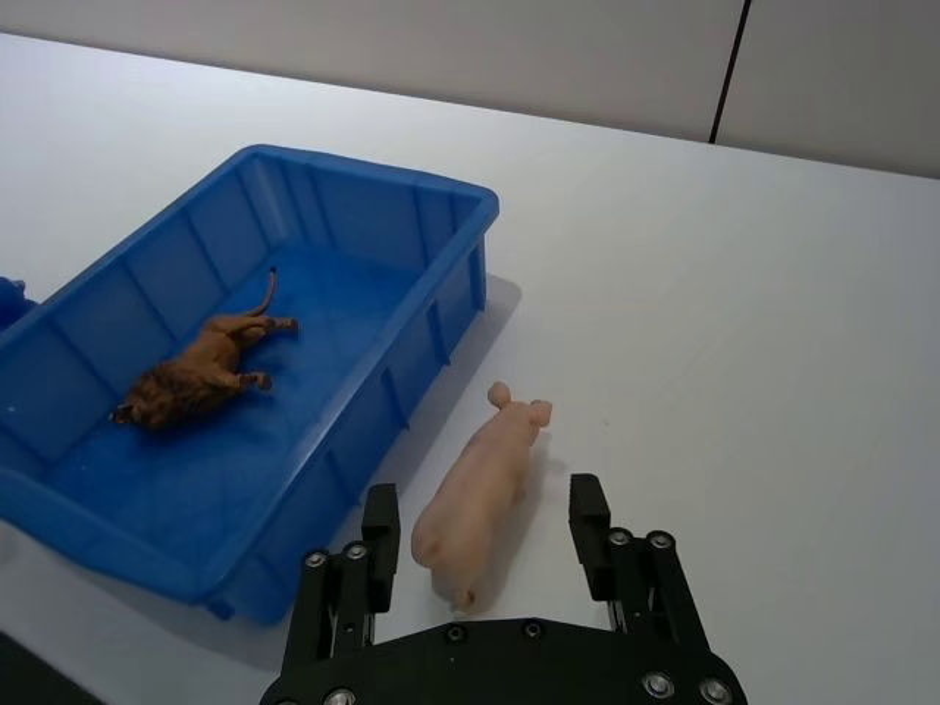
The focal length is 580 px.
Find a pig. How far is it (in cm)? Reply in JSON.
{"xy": [478, 492], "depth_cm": 22.5}
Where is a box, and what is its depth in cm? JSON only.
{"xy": [442, 199], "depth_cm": 32.6}
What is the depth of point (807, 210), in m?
0.393
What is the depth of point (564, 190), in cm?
43.6
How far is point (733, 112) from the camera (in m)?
0.448
